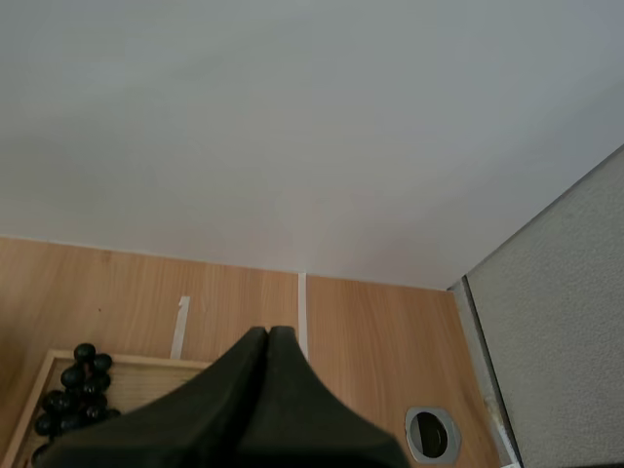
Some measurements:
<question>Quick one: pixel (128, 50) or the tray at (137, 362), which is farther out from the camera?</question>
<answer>Looks like the tray at (137, 362).</answer>
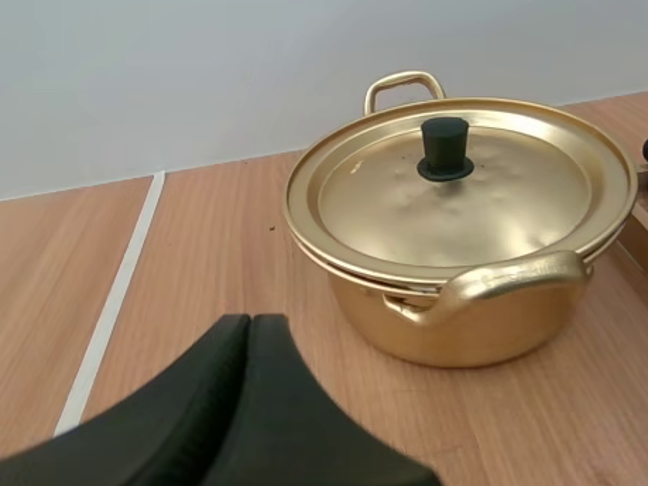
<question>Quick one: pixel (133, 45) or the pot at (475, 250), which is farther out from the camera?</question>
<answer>Looks like pixel (133, 45).</answer>
